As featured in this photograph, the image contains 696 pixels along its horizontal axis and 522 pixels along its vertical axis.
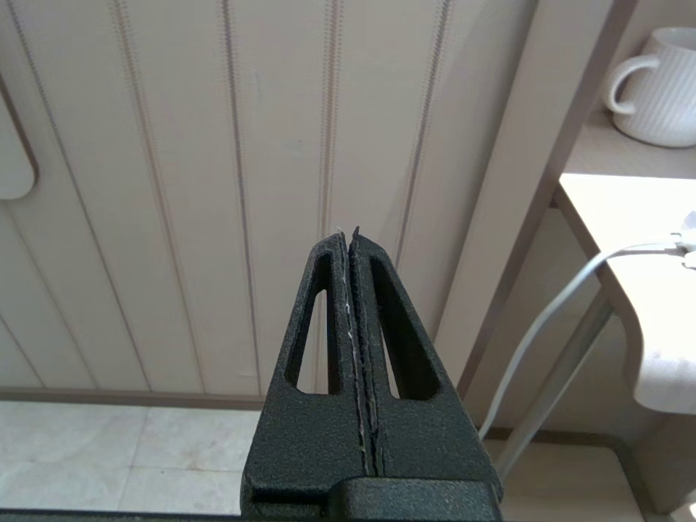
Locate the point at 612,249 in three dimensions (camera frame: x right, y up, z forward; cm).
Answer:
(19.7, 0.9, 36.8)

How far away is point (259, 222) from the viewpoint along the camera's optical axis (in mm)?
666

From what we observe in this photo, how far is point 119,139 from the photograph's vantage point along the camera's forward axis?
56.7 cm

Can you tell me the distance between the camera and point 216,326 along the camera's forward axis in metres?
0.797

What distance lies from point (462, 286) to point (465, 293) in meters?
0.016

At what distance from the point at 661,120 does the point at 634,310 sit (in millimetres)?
264

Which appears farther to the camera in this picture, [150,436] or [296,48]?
[150,436]

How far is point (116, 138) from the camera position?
22.27 inches

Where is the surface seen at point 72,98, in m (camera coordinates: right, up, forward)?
(-0.330, 0.194, 0.530)

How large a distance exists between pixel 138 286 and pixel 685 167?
71.8 cm

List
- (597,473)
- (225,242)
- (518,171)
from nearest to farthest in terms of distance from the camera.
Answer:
1. (518,171)
2. (225,242)
3. (597,473)

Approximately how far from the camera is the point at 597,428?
101.3cm

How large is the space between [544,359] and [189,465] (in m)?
0.673

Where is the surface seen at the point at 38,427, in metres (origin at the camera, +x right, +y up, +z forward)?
(-0.602, -0.324, 0.844)

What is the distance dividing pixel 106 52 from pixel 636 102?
56.5cm

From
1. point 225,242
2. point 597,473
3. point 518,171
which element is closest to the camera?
point 518,171

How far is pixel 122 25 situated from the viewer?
488 millimetres

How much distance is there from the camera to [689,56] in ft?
1.488

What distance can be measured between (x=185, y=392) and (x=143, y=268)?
1.089 feet

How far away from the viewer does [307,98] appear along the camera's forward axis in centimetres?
55.9

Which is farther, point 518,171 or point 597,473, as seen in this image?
point 597,473

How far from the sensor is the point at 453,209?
67.1cm
